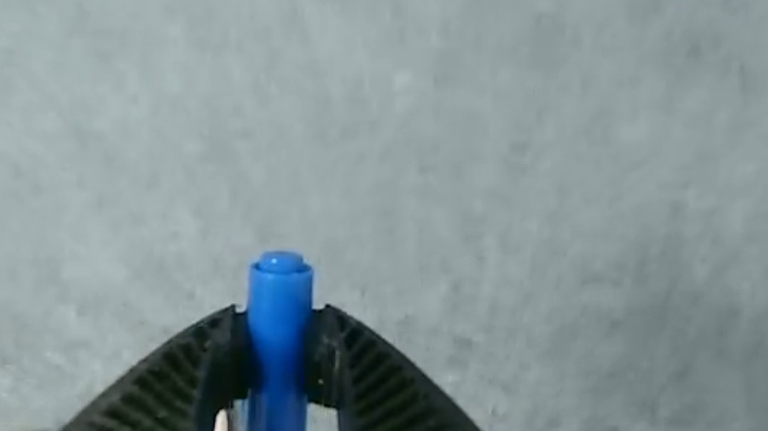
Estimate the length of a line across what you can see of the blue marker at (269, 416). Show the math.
Actual span ≈ 1.2 cm
Opposite edges: (247, 415), (305, 418)
Span in the image = √((305 − 247)² + (418 − 415)²) = 58 px
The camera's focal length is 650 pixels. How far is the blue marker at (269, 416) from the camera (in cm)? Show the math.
Distance = focal length × actual span ÷ span in the image = 650 × 1.2 ÷ 58 = 13.4 cm
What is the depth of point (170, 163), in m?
0.290
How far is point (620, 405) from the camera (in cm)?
25.9
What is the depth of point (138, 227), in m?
0.286
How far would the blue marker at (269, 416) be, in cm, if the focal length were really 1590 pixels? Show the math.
Distance = focal length × actual span ÷ span in the image = 1590 × 1.2 ÷ 58 = 32.9 cm
